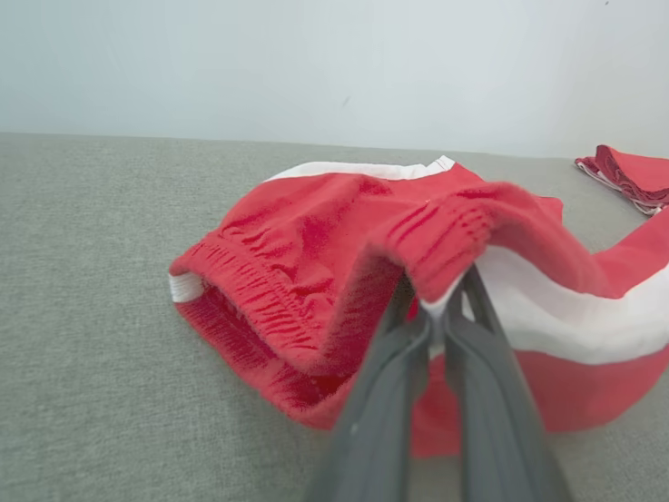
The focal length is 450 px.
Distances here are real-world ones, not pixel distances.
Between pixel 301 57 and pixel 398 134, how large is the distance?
176 millimetres

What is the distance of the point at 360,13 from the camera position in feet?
1.84

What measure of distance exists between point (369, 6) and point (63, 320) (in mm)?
502

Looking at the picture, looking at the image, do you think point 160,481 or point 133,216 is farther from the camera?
point 133,216

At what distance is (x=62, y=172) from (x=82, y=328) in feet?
0.52

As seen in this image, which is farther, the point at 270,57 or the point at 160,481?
the point at 270,57

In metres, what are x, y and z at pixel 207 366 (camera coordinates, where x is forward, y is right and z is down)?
(0.219, -0.057, 0.053)

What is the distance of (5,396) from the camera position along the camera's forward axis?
200 mm

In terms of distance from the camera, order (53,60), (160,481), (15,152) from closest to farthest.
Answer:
1. (160,481)
2. (15,152)
3. (53,60)

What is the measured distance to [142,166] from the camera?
1.191 ft

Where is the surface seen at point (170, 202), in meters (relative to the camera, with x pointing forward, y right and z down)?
(0.319, -0.106, -0.032)

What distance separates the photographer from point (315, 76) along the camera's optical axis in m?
0.59

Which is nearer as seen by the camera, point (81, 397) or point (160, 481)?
point (160, 481)

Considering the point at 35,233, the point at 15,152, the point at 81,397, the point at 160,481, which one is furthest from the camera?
the point at 15,152

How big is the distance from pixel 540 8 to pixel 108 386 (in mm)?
700

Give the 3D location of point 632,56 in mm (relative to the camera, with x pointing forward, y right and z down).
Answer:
(682, 516, -346)

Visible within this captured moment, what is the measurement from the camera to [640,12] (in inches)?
25.07

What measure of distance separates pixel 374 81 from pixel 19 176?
16.78 inches

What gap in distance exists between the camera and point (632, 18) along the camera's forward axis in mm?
641

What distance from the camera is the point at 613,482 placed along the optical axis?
0.19 meters

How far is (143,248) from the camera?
0.912 feet

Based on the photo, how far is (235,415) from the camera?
201 millimetres

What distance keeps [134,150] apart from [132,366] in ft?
0.76
